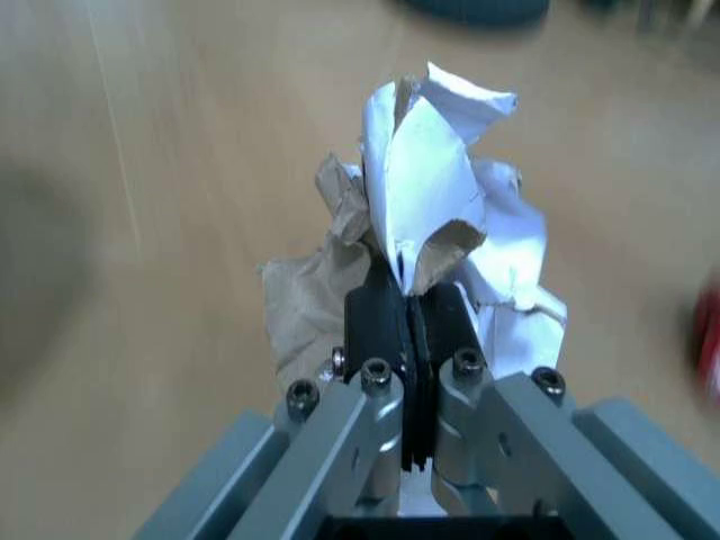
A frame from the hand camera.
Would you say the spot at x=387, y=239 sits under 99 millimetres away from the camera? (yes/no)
no
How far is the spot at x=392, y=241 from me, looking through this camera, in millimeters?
134 millimetres from the camera.
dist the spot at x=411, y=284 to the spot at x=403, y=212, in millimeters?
That's roughly 21 millimetres.
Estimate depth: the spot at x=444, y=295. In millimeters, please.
Looks like 126 millimetres.
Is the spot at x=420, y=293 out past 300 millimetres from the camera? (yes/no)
no
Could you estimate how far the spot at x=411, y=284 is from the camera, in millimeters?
Around 132 millimetres.
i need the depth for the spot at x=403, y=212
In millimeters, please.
The depth is 136 millimetres.
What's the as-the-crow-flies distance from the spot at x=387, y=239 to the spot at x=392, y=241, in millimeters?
Roughly 2 millimetres.
